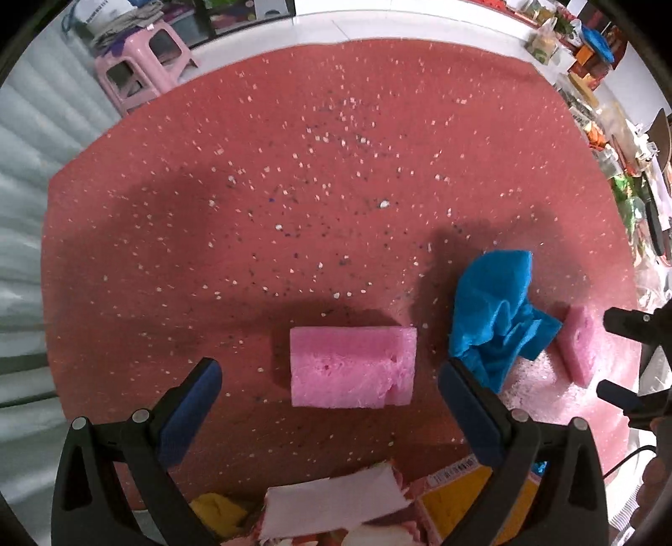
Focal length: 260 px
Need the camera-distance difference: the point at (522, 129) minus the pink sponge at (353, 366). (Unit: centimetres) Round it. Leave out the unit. 4
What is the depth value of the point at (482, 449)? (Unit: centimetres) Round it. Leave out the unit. 6
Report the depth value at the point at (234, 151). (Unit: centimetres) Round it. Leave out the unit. 17
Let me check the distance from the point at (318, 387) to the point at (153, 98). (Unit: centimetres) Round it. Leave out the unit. 33
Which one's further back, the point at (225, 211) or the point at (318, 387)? point at (225, 211)
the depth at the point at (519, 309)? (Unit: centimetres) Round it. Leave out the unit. 12
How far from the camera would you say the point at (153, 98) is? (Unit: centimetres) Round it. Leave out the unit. 18
